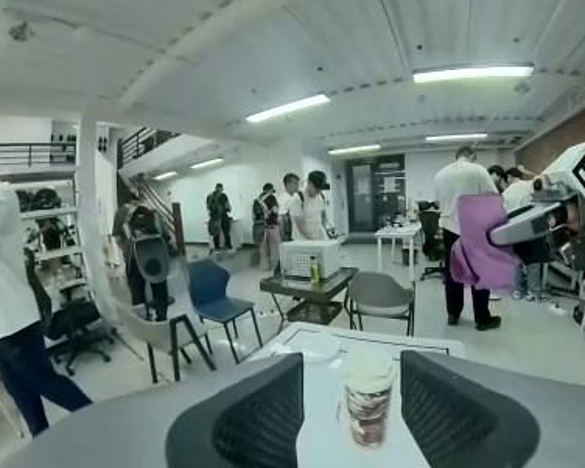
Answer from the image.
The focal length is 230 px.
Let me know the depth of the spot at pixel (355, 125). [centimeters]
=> 583.2 cm
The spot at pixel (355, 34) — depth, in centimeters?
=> 241.3 cm
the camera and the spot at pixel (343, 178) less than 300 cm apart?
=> No
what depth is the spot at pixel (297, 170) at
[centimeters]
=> 640.7 cm
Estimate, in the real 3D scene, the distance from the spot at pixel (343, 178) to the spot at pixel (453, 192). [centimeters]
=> 533.5 cm
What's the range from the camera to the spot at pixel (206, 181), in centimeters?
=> 760.4 cm
